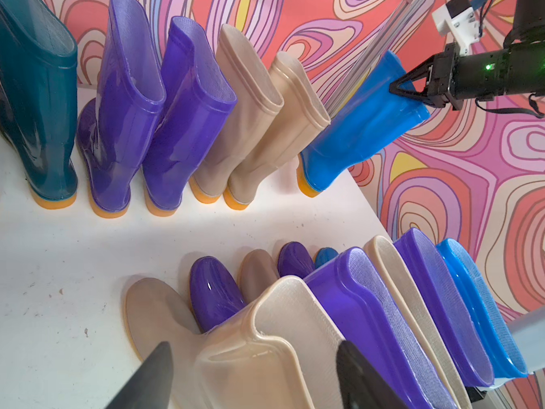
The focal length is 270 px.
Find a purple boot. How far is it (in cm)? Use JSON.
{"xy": [119, 118], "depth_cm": 29.5}
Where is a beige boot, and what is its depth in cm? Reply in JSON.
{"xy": [303, 118], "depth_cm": 42.4}
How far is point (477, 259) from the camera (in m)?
0.678
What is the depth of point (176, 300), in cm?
39.3
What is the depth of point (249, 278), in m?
0.481
